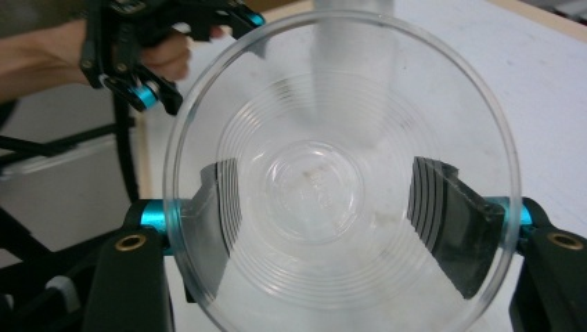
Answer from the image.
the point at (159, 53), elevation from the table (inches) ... 3.9
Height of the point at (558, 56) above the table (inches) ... 0.0
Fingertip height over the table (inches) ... 4.9
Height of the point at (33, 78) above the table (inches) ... 3.3
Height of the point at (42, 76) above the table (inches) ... 3.3
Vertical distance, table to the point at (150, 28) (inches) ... 4.8
